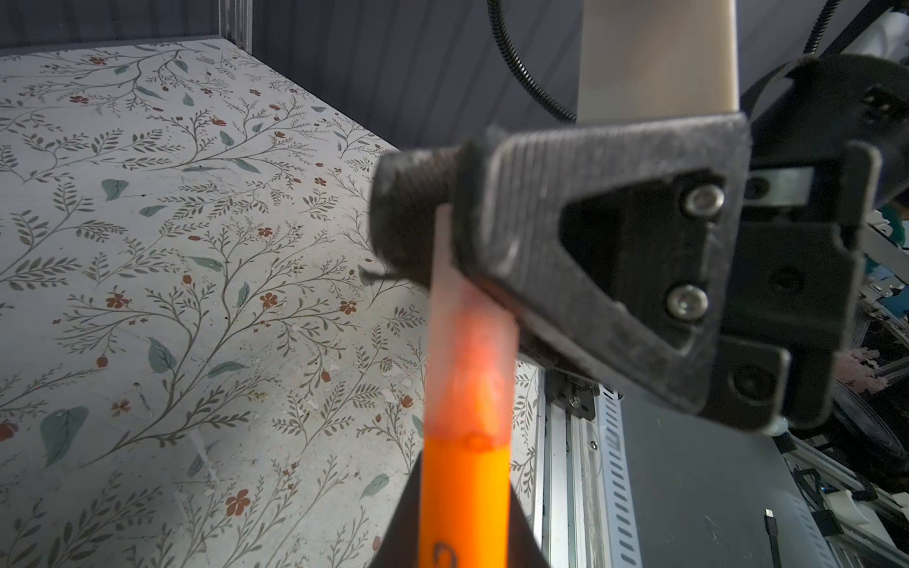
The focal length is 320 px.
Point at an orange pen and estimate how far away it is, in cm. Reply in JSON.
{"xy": [465, 486], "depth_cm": 4.9}
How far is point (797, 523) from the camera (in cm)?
46.7
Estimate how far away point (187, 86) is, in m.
0.454
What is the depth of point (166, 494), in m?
0.204
